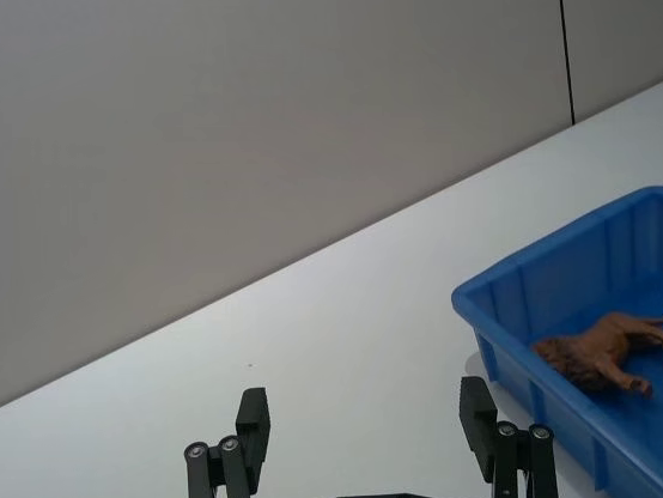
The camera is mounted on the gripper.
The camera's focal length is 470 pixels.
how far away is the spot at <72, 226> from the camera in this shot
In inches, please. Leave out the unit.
19
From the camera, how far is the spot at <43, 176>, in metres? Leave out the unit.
0.45
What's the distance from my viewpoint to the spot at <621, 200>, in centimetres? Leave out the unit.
33
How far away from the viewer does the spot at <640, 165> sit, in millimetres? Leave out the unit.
487
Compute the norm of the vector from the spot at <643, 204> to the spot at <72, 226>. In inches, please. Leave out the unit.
20
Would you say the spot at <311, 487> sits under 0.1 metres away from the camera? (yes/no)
no
